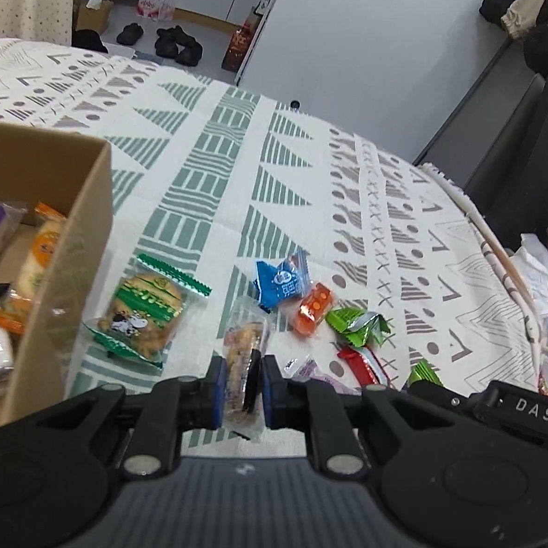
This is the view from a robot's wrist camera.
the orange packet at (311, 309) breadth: 24 millimeters
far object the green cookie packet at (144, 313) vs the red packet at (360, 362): the red packet
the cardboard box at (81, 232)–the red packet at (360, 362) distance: 233 millimeters
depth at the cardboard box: 167 millimeters
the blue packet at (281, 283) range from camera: 274 millimeters
